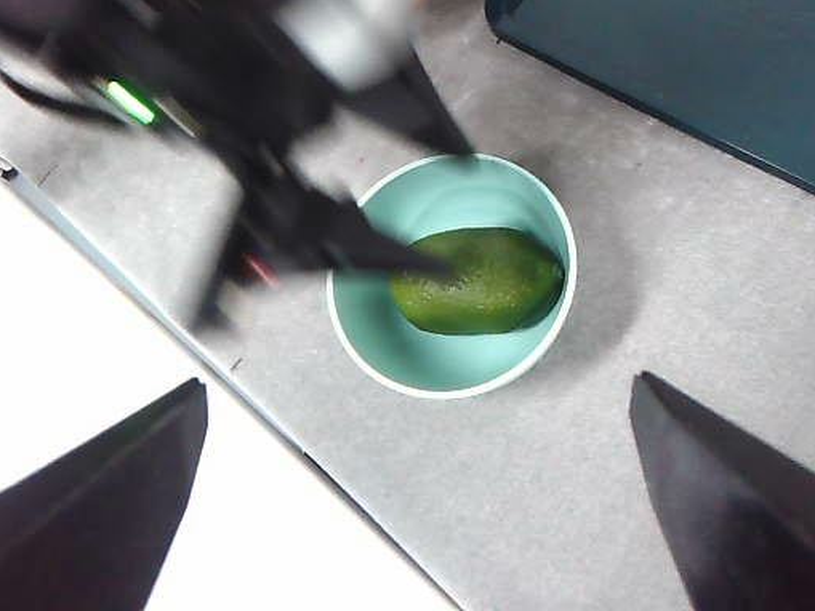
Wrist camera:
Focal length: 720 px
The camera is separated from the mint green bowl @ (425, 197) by 37.7 centimetres.
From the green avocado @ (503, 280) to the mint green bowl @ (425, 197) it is 7.1 centimetres.
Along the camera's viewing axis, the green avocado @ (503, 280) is 33.1 centimetres out.
